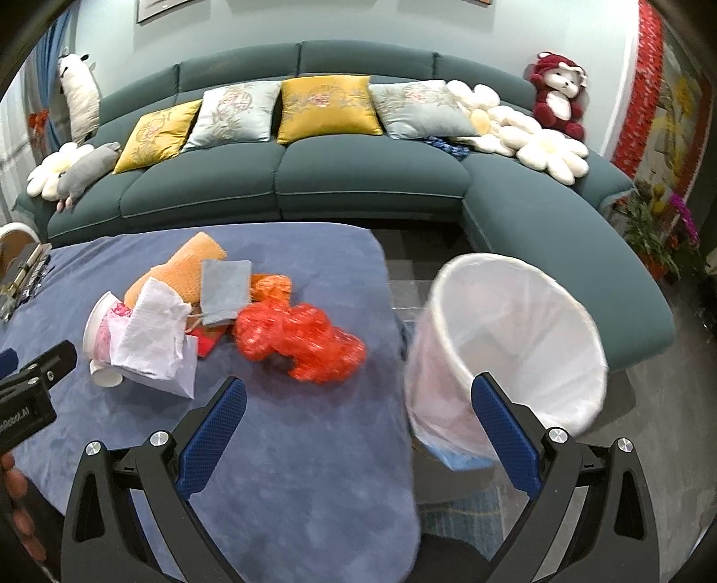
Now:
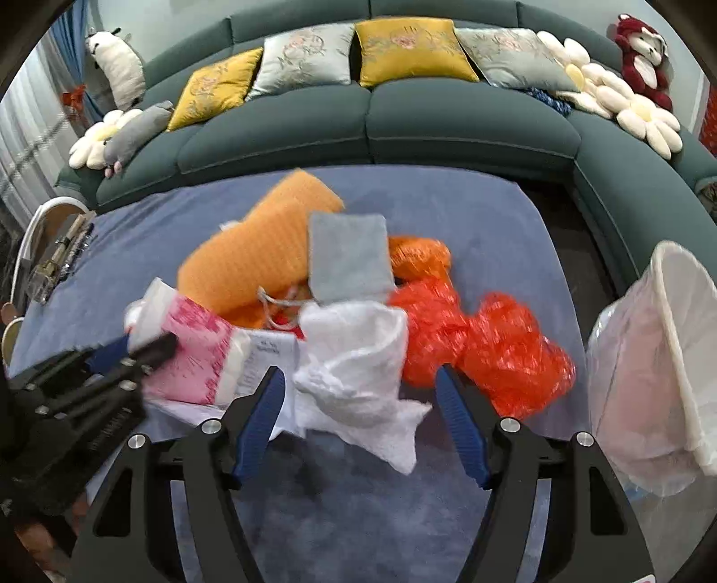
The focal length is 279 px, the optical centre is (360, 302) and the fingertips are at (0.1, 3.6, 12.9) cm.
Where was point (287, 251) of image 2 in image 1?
[188, 284]
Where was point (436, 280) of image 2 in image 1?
[274, 300]
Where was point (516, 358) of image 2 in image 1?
[304, 338]
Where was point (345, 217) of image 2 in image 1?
[224, 262]
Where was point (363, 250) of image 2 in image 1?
[234, 283]
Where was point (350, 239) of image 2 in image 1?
[226, 276]
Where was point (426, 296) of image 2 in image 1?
[261, 308]
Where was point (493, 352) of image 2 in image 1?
[292, 336]
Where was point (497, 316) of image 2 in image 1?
[297, 314]
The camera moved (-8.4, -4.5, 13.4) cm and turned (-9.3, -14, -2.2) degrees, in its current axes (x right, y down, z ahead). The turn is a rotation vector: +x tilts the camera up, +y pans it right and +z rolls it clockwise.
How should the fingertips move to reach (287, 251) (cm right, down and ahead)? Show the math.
Match in image 1: (188, 284)
Lens distortion: too large to triangulate
Depth by eye ≈ 22.2 cm
Right of the camera ≈ -6.0 cm
Down from the camera ≈ -4.2 cm
From the fingertips = (right, down, depth) - fingertips = (-6.0, -4.2, 22.2) - (0.1, 3.6, 12.9) = (-6.1, -7.8, 9.3) cm
Between the fingers? no
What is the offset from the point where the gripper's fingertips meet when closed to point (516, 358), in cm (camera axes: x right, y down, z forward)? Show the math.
Match in image 1: (304, 338)
Lens distortion: too large to triangulate
Depth by eye ≈ 15.0 cm
Right of the camera ≈ 9.6 cm
Down from the camera ≈ 3.5 cm
From the fingertips = (right, down, depth) - fingertips = (9.6, 3.5, 15.0) - (0.1, 3.6, 12.9) = (9.5, -0.1, 2.1) cm
Between the fingers? no
